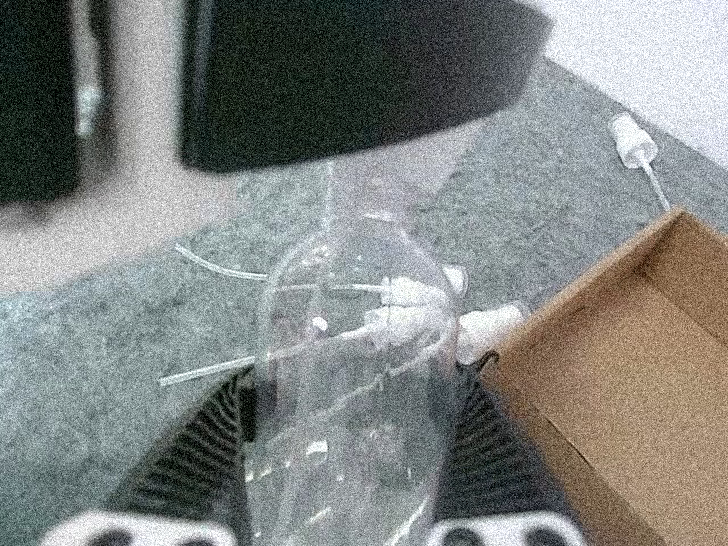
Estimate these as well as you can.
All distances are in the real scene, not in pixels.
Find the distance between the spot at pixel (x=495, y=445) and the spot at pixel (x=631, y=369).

8.4 inches

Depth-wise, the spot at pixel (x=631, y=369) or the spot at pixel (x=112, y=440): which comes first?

the spot at pixel (x=112, y=440)

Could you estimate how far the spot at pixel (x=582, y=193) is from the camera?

14.0 inches

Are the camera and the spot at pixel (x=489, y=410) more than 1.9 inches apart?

yes

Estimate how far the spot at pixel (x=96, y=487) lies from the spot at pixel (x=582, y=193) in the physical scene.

12.9 inches

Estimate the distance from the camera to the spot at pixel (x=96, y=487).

8.0 inches

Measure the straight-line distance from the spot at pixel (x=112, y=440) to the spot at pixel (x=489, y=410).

6.9 inches

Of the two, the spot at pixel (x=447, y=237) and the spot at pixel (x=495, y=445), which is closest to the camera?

the spot at pixel (x=495, y=445)

